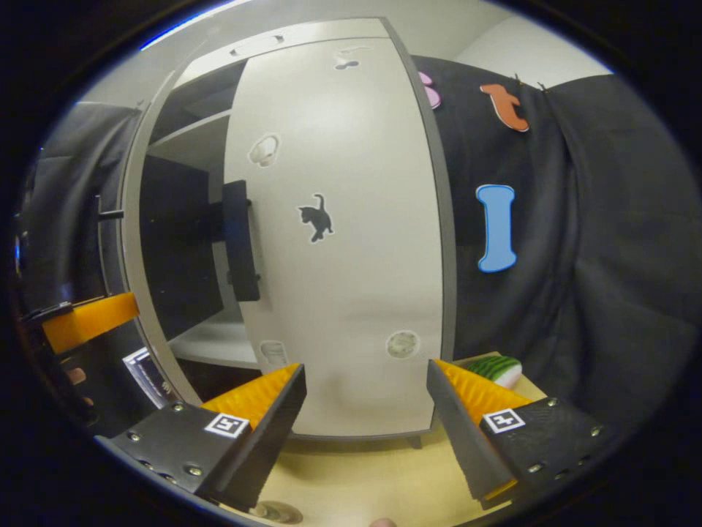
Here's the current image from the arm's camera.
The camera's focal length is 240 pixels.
Please verify whether the lens is less than 60 cm from pixel (x=269, y=359). (Y/N)

Y

Give the depth of pixel (x=300, y=152) relative to the camera. Use cm. Digits only.

24

What is the depth value of pixel (x=215, y=247) in cm? Digits only.

57

Can you measure pixel (x=269, y=359) to pixel (x=215, y=247) in cm? Digits only.

43

Figure out the depth difference between pixel (x=186, y=369) and the closer pixel (x=375, y=189)
Use cm. Digits only.

12

